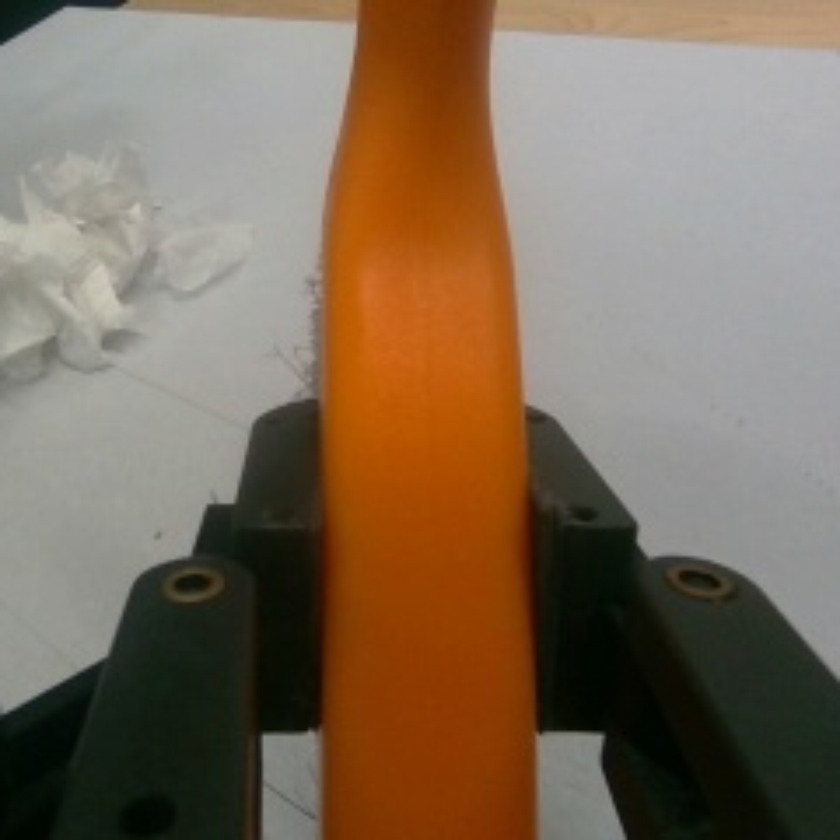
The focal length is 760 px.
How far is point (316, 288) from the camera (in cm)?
30.5
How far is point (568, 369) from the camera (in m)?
0.246
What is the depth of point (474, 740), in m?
0.075
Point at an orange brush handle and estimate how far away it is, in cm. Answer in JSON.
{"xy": [428, 645], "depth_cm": 7.7}
